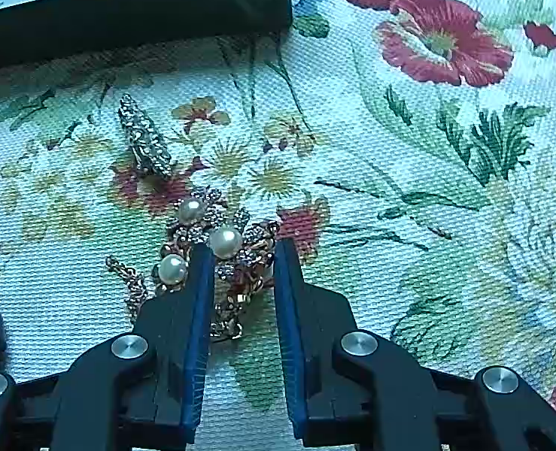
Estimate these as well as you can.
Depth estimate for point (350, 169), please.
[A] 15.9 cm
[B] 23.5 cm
[A]
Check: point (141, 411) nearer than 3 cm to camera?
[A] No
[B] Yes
[A]
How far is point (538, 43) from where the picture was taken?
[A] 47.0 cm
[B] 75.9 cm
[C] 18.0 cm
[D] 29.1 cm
[C]
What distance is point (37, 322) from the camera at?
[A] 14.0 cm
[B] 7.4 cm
[A]
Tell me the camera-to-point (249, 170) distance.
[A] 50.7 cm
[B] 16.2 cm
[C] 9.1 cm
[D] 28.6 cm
[B]
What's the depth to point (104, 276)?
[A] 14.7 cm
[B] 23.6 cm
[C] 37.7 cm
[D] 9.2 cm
[A]
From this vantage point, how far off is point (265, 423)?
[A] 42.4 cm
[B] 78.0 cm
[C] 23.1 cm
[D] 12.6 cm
[D]
